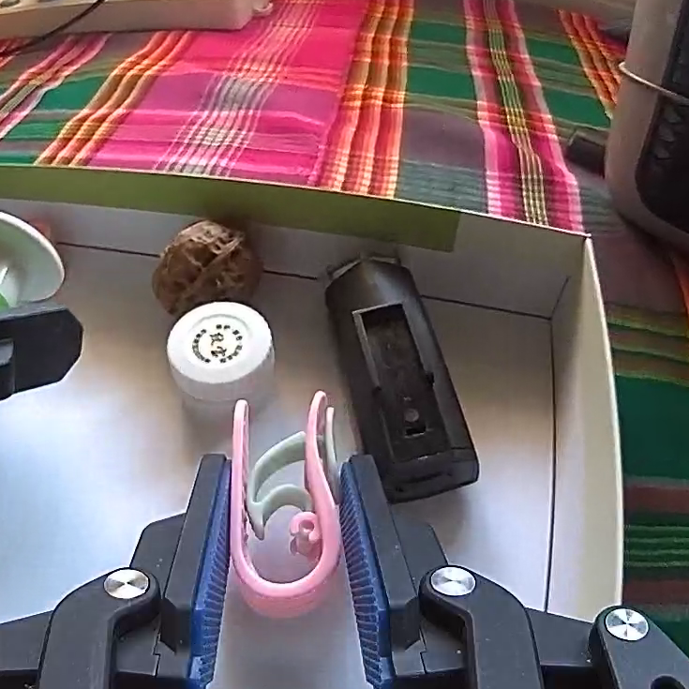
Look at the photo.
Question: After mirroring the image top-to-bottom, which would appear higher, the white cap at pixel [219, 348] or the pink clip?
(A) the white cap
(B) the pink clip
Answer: (B)

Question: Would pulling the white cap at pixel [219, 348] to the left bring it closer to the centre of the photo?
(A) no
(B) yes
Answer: (A)

